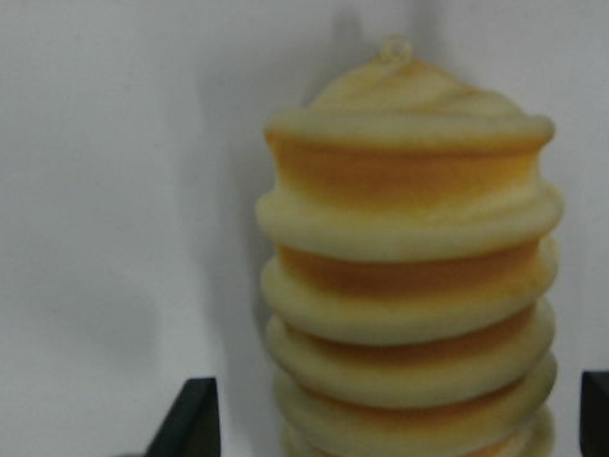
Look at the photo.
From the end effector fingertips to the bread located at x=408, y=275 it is 6.5 centimeters.
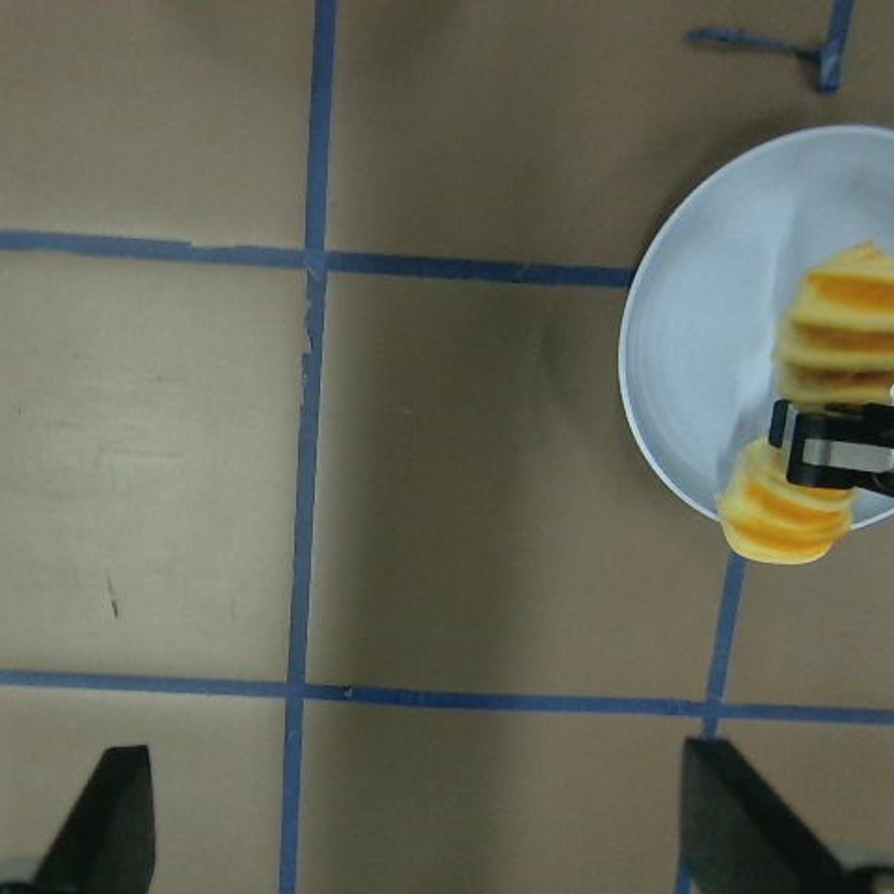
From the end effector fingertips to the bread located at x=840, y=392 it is 31.3 centimeters.
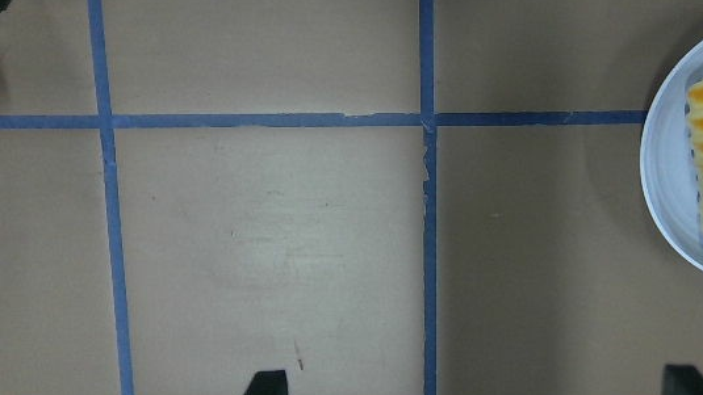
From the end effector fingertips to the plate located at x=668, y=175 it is 34.7 centimeters.
